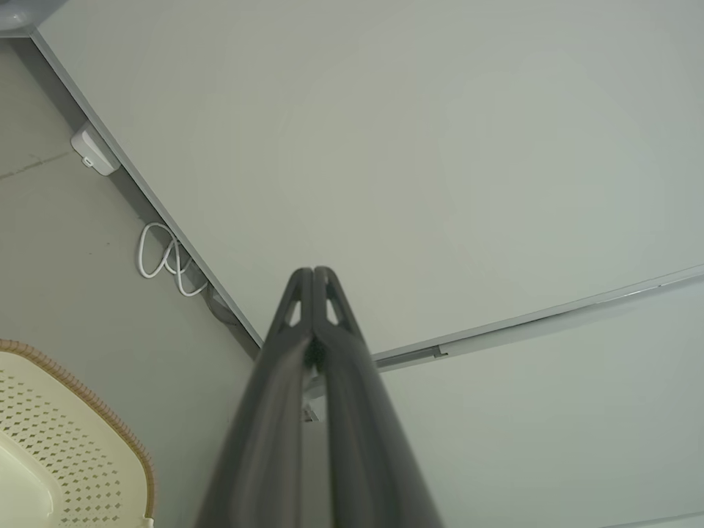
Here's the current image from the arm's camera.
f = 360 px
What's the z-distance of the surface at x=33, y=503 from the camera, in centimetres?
About 40.8 cm from the camera.
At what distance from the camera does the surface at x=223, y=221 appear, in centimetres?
The camera is 75.4 cm from the surface at x=223, y=221.
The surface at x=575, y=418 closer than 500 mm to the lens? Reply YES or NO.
NO.
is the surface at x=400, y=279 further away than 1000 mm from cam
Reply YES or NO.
NO.
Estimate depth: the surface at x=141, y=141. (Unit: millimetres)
About 661 mm from the camera.
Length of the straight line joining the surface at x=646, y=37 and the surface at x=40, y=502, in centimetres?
Best guess: 109.9 cm.
